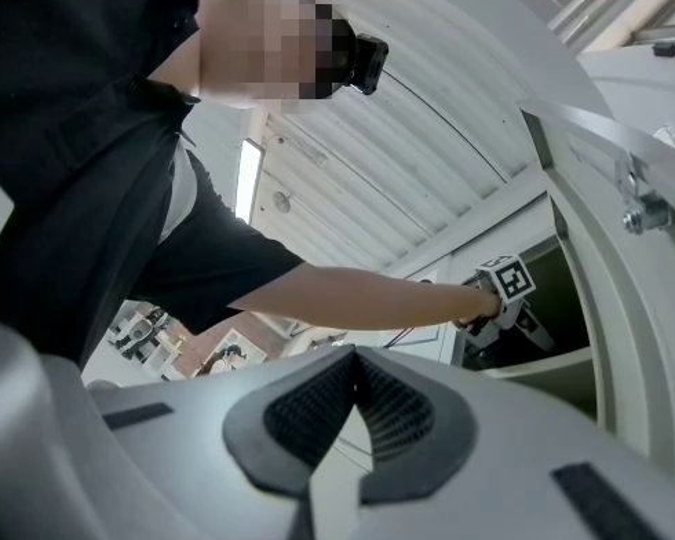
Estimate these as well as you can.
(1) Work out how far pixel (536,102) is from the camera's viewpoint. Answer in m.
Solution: 0.135m
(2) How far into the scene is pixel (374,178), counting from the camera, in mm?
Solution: 1515mm
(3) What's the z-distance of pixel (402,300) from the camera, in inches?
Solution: 12.0in
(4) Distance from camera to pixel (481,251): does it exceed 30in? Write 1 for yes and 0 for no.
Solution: 1
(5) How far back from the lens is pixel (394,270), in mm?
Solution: 1905mm
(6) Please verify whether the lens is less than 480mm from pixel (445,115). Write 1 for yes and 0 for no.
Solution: 0
